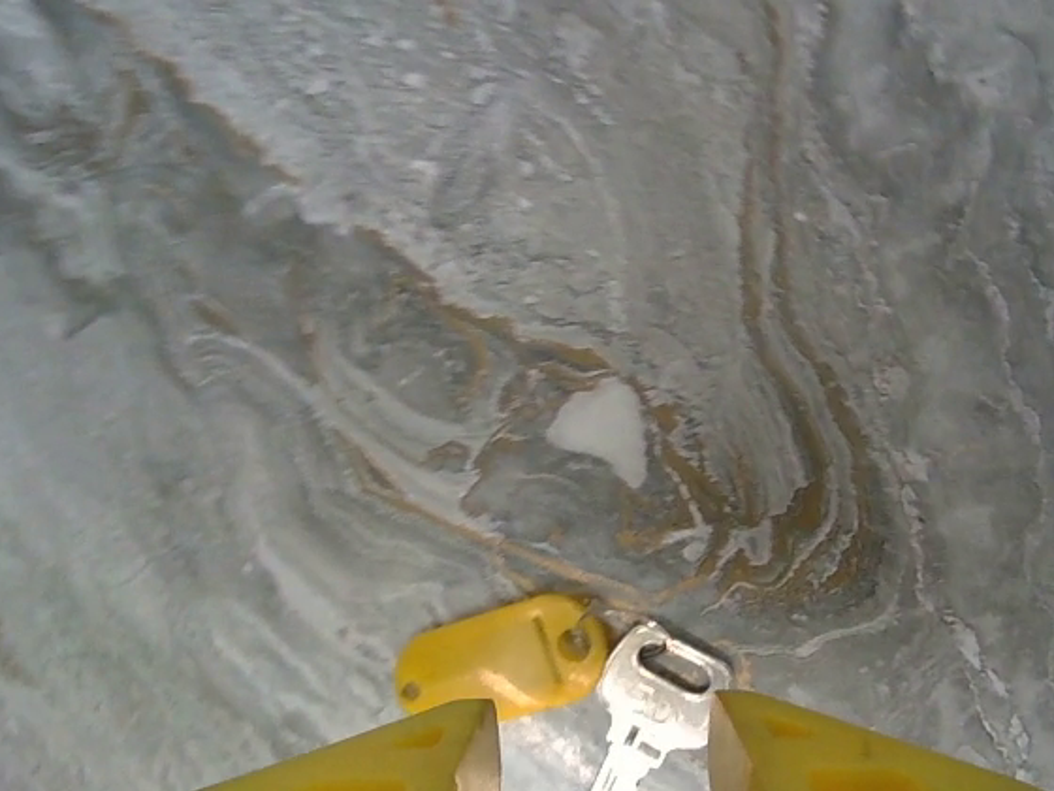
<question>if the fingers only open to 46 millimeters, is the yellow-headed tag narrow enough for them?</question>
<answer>yes</answer>
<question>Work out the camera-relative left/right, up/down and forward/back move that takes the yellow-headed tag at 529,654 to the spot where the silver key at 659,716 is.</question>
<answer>26 millimeters to the right / 12 millimeters down / 2 millimeters back</answer>
